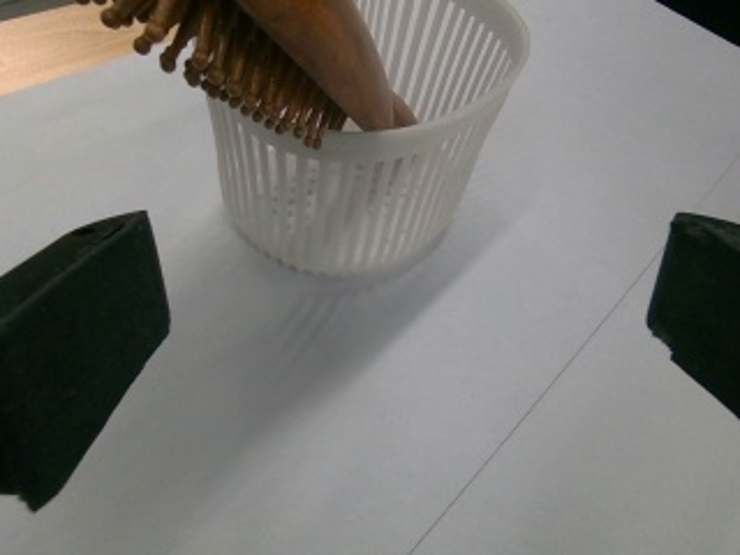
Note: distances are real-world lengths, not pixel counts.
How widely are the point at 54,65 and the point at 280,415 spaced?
0.265 meters

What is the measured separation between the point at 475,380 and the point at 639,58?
34.6cm

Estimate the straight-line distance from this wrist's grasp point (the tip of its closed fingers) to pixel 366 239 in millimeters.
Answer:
105

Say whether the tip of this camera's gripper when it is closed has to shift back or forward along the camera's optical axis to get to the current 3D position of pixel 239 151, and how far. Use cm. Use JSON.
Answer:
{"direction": "forward", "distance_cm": 7.9}

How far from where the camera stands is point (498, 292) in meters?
0.251

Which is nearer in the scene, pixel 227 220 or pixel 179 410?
pixel 179 410

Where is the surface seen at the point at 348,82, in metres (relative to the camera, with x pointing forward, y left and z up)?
(0.126, 0.005, 0.049)

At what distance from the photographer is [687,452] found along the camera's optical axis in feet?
0.717

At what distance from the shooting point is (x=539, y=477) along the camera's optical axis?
7.95 inches

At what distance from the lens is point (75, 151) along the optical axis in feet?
0.844

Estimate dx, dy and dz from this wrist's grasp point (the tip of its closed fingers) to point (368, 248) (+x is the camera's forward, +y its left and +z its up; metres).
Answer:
(0.110, 0.006, 0.008)

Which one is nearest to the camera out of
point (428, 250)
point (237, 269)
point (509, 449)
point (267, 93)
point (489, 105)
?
point (267, 93)

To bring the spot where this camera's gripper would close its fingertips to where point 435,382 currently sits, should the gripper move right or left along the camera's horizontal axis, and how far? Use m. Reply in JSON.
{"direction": "right", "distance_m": 0.023}

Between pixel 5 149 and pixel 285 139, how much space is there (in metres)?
0.177

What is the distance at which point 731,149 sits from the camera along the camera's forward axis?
35.9 cm

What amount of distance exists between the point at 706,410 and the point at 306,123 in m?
0.224

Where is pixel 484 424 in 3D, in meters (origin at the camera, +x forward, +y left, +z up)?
(0.211, -0.048, -0.062)

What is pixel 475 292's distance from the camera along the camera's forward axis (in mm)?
249

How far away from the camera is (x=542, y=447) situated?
0.209 meters

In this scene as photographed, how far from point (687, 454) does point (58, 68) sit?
39.8 cm

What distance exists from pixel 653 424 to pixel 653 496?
0.106 feet

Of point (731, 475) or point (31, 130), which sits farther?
point (31, 130)

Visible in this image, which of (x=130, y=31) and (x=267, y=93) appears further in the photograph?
(x=130, y=31)

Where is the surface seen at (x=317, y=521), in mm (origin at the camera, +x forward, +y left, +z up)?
(179, 19, -87)

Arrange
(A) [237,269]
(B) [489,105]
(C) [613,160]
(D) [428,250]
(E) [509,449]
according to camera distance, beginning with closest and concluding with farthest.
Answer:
(B) [489,105] → (E) [509,449] → (A) [237,269] → (D) [428,250] → (C) [613,160]

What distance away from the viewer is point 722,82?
0.416m

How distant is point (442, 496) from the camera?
0.627ft
